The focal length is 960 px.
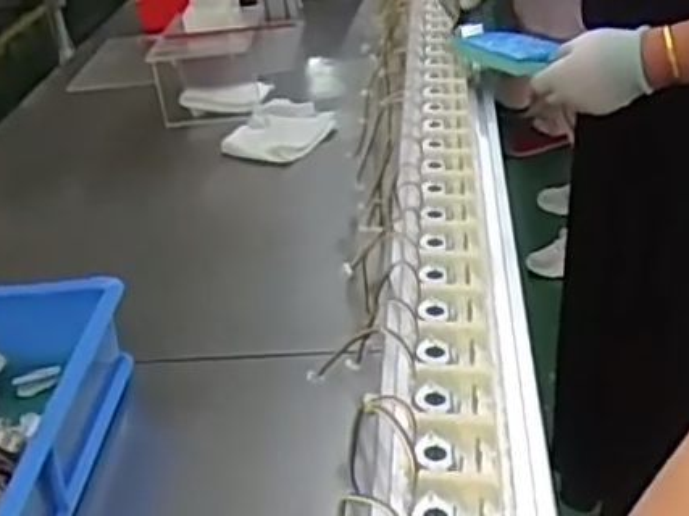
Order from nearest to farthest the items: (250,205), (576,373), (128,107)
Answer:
1. (250,205)
2. (576,373)
3. (128,107)

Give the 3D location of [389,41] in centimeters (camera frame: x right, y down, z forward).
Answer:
(6.5, -31.0, 136.8)

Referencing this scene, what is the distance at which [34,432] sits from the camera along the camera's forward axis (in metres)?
0.720

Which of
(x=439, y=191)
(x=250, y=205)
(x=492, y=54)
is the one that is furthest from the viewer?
(x=250, y=205)

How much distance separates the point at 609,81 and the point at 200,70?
68.4 centimetres

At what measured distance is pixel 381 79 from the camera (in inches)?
51.31

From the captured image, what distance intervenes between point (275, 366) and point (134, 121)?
0.842 metres

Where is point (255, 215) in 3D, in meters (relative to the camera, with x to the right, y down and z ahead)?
(-0.119, -0.057, 1.278)

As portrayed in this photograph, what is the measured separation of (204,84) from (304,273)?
0.394m

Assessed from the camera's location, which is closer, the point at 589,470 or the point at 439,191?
the point at 439,191

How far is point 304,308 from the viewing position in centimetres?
127.9

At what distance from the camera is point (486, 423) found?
0.576 metres

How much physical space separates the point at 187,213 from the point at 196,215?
0.59 inches

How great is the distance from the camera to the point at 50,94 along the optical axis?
1.607 metres

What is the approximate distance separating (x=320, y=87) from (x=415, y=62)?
540mm

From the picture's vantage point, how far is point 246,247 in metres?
1.294

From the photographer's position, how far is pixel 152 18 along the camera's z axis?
2.041m

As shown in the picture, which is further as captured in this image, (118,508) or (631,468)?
(631,468)

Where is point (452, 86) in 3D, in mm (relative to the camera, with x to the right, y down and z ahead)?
(124, -197, 1098)

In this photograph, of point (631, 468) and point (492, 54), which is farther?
point (631, 468)

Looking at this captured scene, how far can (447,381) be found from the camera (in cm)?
61.7

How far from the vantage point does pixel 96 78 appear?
5.435 ft

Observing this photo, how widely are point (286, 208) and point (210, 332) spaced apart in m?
0.214
